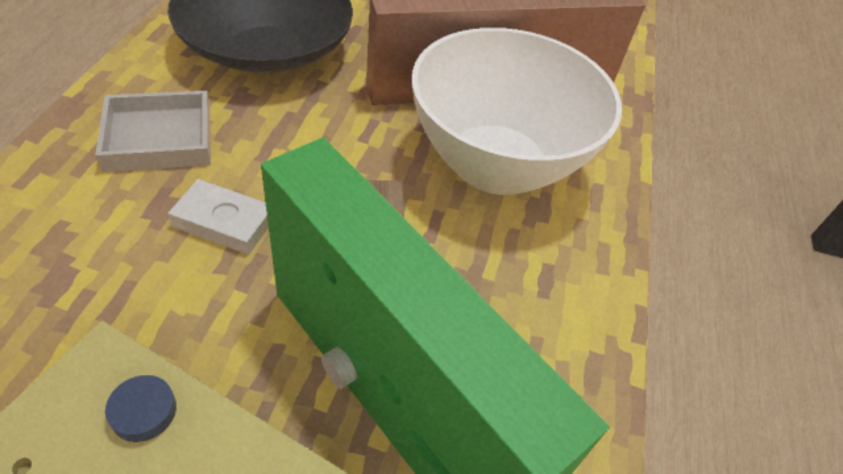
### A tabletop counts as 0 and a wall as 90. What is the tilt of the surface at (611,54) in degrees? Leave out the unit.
90

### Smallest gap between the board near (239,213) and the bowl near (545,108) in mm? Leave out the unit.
126

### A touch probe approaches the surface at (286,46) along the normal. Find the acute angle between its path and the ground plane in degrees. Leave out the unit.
90

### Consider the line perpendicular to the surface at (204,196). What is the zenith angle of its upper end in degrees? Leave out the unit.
0

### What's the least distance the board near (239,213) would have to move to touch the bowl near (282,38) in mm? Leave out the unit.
117

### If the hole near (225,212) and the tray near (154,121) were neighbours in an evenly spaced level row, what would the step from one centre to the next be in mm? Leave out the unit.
114

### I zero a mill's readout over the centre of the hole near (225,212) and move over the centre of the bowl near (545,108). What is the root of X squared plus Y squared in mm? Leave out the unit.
228

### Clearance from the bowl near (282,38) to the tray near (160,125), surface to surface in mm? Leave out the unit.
26

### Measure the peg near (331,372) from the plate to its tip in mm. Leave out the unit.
10

